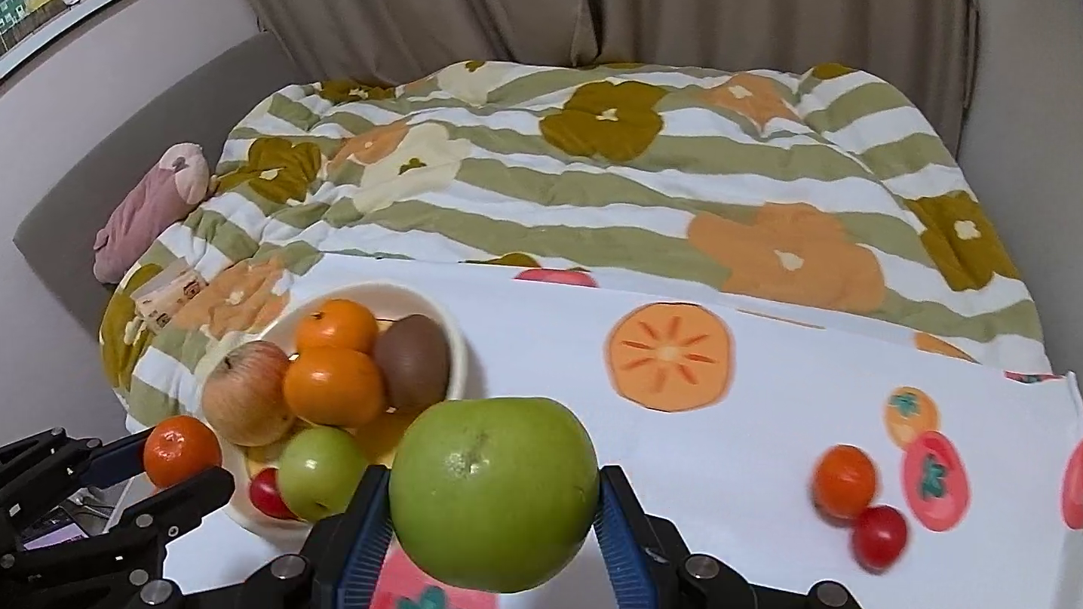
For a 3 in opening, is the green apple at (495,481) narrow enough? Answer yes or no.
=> Yes.
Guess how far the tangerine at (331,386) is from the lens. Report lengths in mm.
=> Roughly 240 mm.
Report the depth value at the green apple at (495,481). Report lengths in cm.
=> Roughly 9.6 cm.
